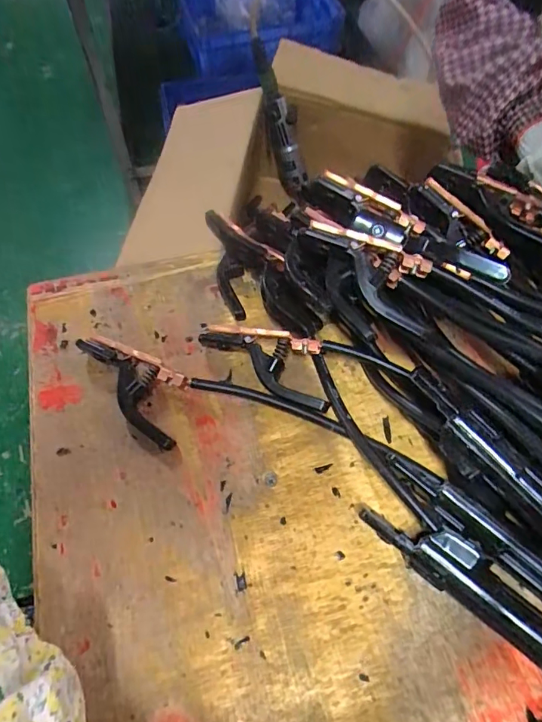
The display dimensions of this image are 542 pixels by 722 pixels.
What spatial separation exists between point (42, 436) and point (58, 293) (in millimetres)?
136

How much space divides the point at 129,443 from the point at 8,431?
0.956 m

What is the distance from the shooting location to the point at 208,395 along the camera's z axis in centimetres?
38.0

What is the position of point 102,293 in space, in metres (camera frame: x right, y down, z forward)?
(-0.154, -0.062, 0.428)

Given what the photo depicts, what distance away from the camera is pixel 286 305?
391 mm

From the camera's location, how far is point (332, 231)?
1.119 ft

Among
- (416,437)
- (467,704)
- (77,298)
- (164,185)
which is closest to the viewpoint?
(467,704)

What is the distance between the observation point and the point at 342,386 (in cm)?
39.0

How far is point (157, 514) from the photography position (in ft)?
1.106

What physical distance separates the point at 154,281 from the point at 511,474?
12.86 inches

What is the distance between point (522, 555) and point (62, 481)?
1.049ft

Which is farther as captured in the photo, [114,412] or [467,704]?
[114,412]

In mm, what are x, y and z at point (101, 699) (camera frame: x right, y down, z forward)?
(-103, 206, 285)

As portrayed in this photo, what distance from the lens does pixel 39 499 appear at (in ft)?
1.110

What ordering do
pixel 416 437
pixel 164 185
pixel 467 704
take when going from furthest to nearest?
pixel 164 185 → pixel 416 437 → pixel 467 704

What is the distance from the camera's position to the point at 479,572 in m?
0.293

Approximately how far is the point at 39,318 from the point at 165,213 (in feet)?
1.835

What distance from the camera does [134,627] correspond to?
0.303 meters

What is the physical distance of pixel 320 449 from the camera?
1.185 feet

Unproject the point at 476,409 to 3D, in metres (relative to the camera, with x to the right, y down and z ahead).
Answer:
(0.137, 0.032, 0.312)

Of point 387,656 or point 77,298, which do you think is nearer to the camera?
point 387,656

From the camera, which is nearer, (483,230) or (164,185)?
(483,230)

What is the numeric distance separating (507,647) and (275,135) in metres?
0.746
